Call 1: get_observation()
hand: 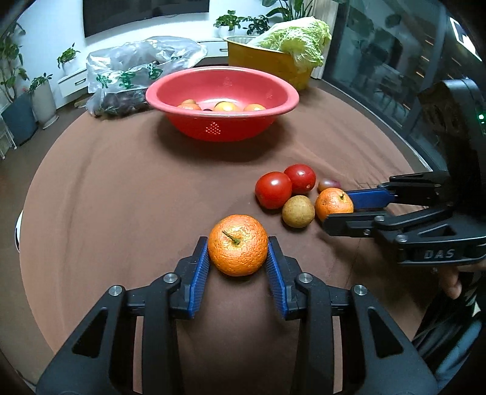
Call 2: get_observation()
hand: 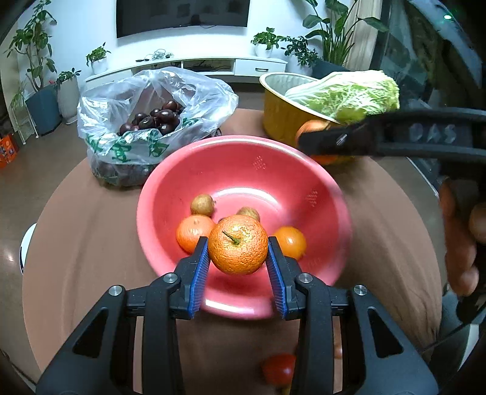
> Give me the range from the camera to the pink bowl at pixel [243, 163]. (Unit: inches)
9.2
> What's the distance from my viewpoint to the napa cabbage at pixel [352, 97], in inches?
7.2
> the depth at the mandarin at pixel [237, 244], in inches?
4.0
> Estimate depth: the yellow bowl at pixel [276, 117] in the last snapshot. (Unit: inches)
11.5
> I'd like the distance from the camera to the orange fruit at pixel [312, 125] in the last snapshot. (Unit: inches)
5.5
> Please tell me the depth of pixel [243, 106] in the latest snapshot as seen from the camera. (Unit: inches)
60.8
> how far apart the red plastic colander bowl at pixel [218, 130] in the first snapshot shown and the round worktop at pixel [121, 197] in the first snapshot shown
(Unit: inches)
4.8
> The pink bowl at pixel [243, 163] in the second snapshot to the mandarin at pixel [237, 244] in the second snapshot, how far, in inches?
5.8
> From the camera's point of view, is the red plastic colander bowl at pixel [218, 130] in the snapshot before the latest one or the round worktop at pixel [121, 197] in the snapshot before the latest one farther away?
red plastic colander bowl
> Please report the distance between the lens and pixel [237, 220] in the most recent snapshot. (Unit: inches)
4.4
